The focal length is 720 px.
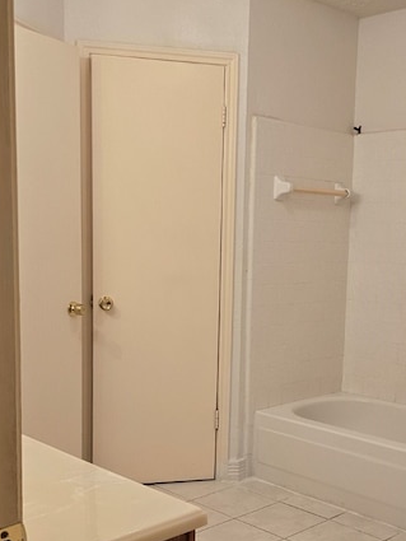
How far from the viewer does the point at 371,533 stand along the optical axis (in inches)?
126

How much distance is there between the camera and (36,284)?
11.4ft

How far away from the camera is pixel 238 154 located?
3.97 metres

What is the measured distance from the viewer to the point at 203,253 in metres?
3.94

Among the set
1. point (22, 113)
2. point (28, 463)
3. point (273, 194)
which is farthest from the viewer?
point (273, 194)

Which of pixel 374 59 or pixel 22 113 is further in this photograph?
pixel 374 59

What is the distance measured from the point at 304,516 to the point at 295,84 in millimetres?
2378

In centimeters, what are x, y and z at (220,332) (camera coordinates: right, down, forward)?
(10, 35, 399)

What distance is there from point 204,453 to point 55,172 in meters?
1.69

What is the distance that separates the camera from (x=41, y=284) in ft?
11.4

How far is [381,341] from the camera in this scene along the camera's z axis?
435 centimetres

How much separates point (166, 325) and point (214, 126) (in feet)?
3.57

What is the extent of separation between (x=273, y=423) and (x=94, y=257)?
1312mm

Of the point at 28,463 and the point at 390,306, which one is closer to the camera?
the point at 28,463

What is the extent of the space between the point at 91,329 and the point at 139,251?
477 mm

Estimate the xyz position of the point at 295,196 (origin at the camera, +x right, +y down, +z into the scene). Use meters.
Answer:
(0.54, -0.42, 4.19)

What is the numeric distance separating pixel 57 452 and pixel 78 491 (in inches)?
10.5

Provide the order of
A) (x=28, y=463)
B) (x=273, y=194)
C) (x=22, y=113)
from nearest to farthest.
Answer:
1. (x=28, y=463)
2. (x=22, y=113)
3. (x=273, y=194)

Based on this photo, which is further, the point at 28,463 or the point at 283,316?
the point at 283,316

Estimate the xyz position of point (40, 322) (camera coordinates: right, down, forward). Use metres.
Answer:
(-0.77, 0.25, 3.48)

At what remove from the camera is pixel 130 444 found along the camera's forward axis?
3847 millimetres

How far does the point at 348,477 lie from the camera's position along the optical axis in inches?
137

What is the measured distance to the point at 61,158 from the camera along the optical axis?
356cm
